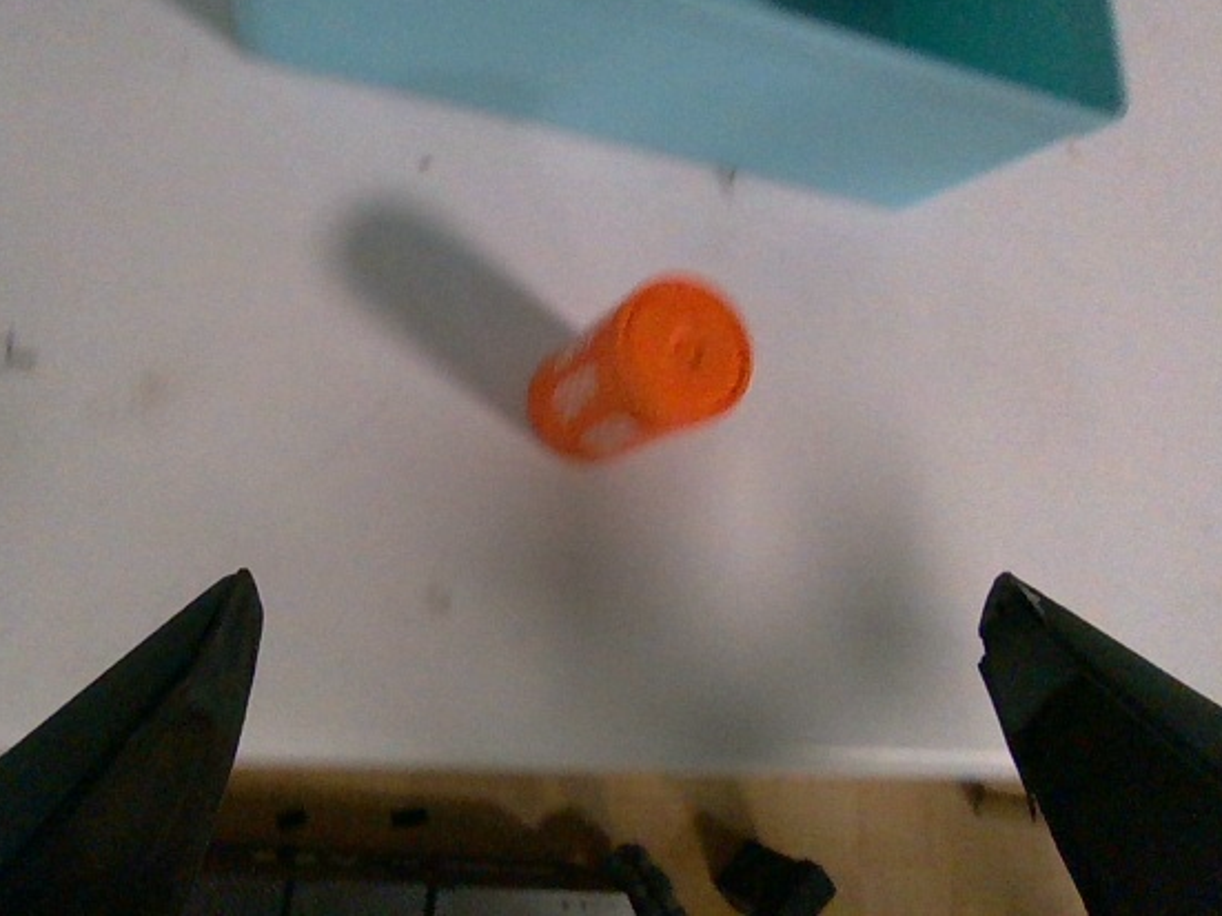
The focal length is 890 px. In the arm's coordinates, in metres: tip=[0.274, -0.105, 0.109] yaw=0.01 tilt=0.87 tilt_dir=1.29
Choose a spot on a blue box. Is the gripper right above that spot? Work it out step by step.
Blue box: pixel (657, 52)
Where the gripper would land: (328, 634)
Gap right in the picture ≈ 0.080 m
Gap up in the picture ≈ 0.186 m
Picture right, in the arm's axes = (cos(yaw), sin(yaw)) = (cos(0.01), sin(0.01)) = (1.000, 0.010)
Picture up, in the arm's axes = (-sin(yaw), cos(yaw)) = (-0.010, 1.000)
Move = gap right × picture right + gap up × picture up = 0.080 × (1.000, 0.010) + 0.186 × (-0.010, 1.000) = (0.078, 0.187) m
Target = tip + move = (0.274, -0.105) + (0.078, 0.187) = (0.352, 0.082) m
Length of the move = √(0.078² + 0.187²) = 0.203 m
Lined up (within 0.02 m)? 0.203 ≥ 0.02, so no
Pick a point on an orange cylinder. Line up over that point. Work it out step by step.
Orange cylinder: pixel (646, 369)
Where the gripper would land: (328, 634)
Gap right in the picture ≈ 0.069 m
Gap up in the picture ≈ 0.071 m
Picture right, in the arm's axes = (cos(yaw), sin(yaw)) = (cos(0.01), sin(0.01)) = (1.000, 0.010)
Picture up, in the arm's axes = (-sin(yaw), cos(yaw)) = (-0.010, 1.000)
Move = gap right × picture right + gap up × picture up = 0.069 × (1.000, 0.010) + 0.071 × (-0.010, 1.000) = (0.068, 0.072) m
Target = tip + move = (0.274, -0.105) + (0.068, 0.072) = (0.342, -0.033) m
Length of the move = √(0.068² + 0.072²) = 0.099 m
Lined up before the move (within 0.02 m)? 0.099 ≥ 0.02, so no
